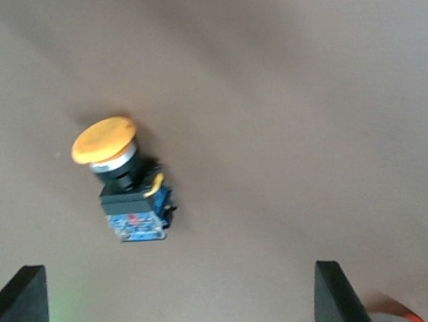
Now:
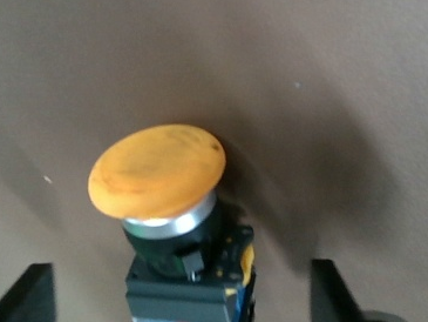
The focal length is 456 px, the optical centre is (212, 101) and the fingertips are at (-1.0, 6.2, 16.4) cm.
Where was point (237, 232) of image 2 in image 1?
[153, 167]
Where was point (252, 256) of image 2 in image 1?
[161, 178]
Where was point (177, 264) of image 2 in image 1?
[117, 183]
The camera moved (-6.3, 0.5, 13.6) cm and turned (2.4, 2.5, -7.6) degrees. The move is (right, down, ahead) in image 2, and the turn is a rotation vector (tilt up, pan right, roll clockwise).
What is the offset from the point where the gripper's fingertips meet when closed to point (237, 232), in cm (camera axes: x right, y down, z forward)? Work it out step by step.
Same point in image 1: (153, 167)
Lens distortion: small
Without the rotation = (153, 167) rotated by (-2.4, -2.5, 7.6) degrees = (123, 177)
Disparity in x = 123 - 237 = -114 px
Pixels from centre = 123 - 212 = -89 px
Depth = (focal length * move right - pixels from centre * move ahead) / disparity = (456 * (-6.3) - (-89) * 13.6) / (-114) = (-2872.8 - (-1210.4)) / (-114) = -1662.4 / (-114) = 14.6 cm
Right of the camera = (x - centre x) * depth / focal length = (237 - 212) * 14.6 / 456 = 0.8 cm
Down from the camera = (y - centre y) * depth / focal length = (232 - 101) * 14.6 / 456 = 4.2 cm
From the fingertips = (right, down, depth) - fingertips = (0.8, 4.2, 14.6) - (-1.0, 6.2, 16.4) = (1.8, -2.0, -1.8) cm
Between the fingers? no
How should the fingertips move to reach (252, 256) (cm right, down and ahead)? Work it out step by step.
Same point in image 1: (161, 178)
Lens distortion: small
Without the rotation = (161, 178) rotated by (-2.4, -2.5, 7.6) degrees = (129, 189)
Disparity in x = 129 - 252 = -123 px
Pixels from centre = 129 - 212 = -83 px
Depth = (focal length * move right - pixels from centre * move ahead) / disparity = (456 * (-6.3) - (-83) * 13.6) / (-123) = (-2872.8 - (-1128.8)) / (-123) = -1744 / (-123) = 14.2 cm
Right of the camera = (x - centre x) * depth / focal length = (252 - 212) * 14.2 / 456 = 1.2 cm
Down from the camera = (y - centre y) * depth / focal length = (256 - 101) * 14.2 / 456 = 4.8 cm
From the fingertips = (right, down, depth) - fingertips = (1.2, 4.8, 14.2) - (-1.0, 6.2, 16.4) = (2.2, -1.4, -2.2) cm
Between the fingers? maybe
